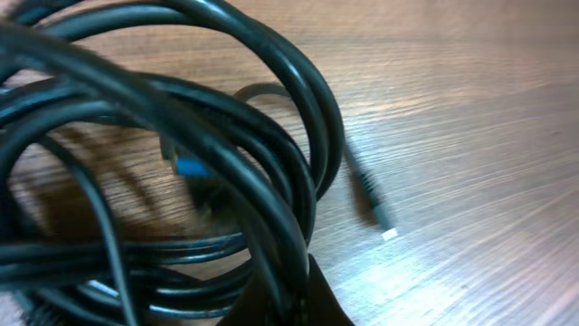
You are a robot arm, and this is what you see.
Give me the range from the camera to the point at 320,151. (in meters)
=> I'd say 0.101 m.
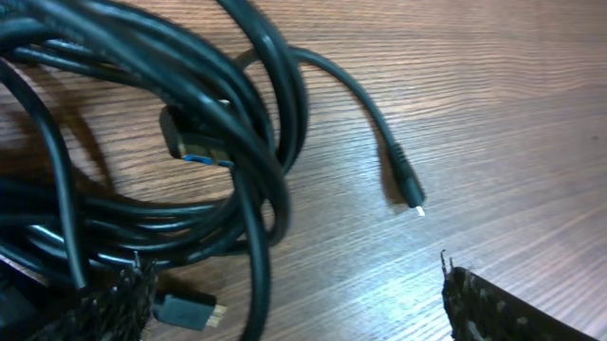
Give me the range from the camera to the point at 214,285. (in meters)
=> I'd say 0.142 m.
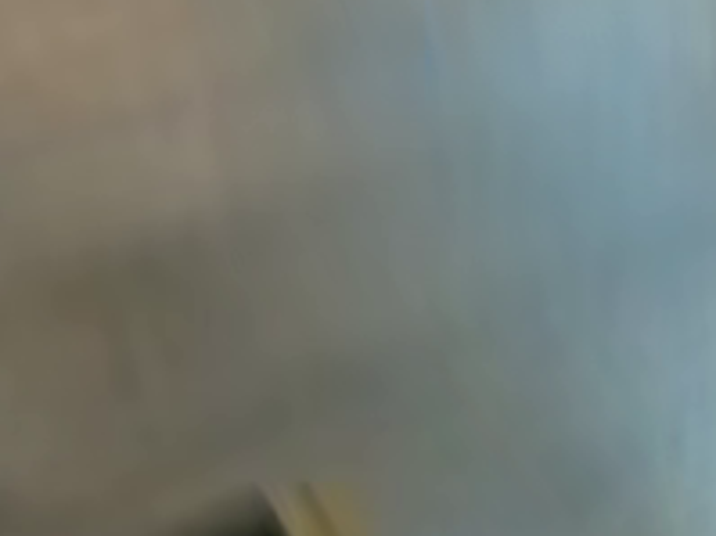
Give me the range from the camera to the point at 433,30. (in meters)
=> I'd say 0.239 m.
